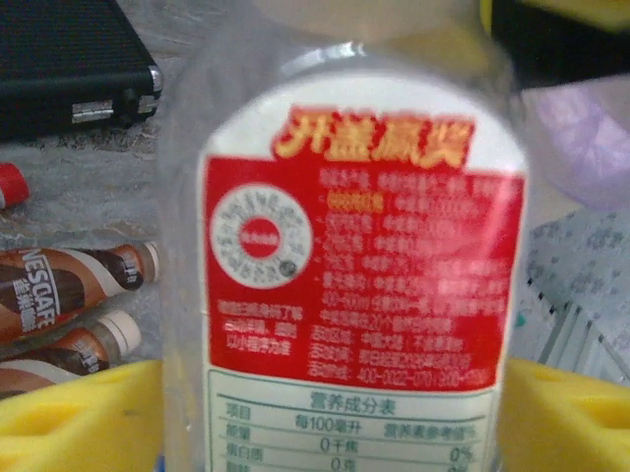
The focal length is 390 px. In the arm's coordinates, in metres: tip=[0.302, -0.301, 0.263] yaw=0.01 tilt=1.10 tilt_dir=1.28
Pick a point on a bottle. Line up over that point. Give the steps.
Bottle: pixel (345, 245)
Where the gripper would land: (325, 381)
Gap right in the picture ≈ -0.021 m, ignoring height (the point only appears right of the landing spot because of the viewpoint)
Gap up in the picture ≈ 0.010 m
Picture right, in the arm's axes = (cos(yaw), sin(yaw)) = (cos(0.01), sin(0.01)) = (1.000, 0.010)
Picture up, in the arm's axes = (-sin(yaw), cos(yaw)) = (-0.010, 1.000)
Move = gap right × picture right + gap up × picture up = -0.021 × (1.000, 0.010) + 0.010 × (-0.010, 1.000) = (-0.021, 0.010) m
New position = tip + move = (0.302, -0.301) + (-0.021, 0.010) = (0.281, -0.291) m
Length of the move = √((-0.021)² + 0.010²) = 0.023 m
Already lined up (within 0.02 m)? 0.023 ≥ 0.02, so no
